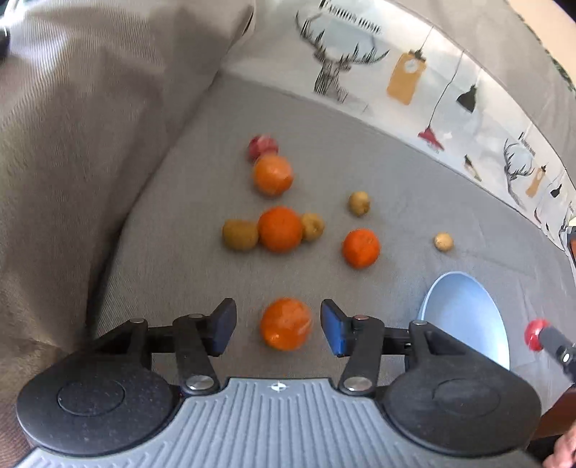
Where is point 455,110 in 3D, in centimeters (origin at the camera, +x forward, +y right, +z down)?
(46.5, 39.6, -29.6)

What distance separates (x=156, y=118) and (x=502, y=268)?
0.563 meters

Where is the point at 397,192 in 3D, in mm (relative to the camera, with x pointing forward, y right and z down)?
(351, 163, -68)

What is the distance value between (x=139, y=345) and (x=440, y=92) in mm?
643

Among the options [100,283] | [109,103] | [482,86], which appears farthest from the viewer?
[482,86]

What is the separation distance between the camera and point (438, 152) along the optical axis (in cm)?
47.4

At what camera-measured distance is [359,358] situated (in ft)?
0.237

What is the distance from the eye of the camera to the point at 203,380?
0.200ft

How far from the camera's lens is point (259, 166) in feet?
0.797

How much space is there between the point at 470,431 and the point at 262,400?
0.162 feet

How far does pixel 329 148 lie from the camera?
34.3cm

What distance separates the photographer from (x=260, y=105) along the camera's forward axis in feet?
1.105

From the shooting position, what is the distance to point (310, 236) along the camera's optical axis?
0.791ft

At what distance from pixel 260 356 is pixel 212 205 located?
5.18 inches

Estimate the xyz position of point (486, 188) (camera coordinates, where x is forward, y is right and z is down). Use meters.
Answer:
(0.495, 0.486, -0.123)

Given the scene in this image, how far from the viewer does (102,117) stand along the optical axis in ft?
0.344

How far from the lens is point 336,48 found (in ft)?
1.336

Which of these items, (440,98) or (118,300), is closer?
(118,300)

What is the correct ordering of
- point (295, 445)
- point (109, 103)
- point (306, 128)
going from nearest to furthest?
point (295, 445)
point (109, 103)
point (306, 128)

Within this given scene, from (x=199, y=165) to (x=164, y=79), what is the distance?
97 millimetres

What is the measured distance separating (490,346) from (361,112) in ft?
1.433

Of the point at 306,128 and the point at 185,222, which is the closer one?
the point at 185,222

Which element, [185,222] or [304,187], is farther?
[304,187]
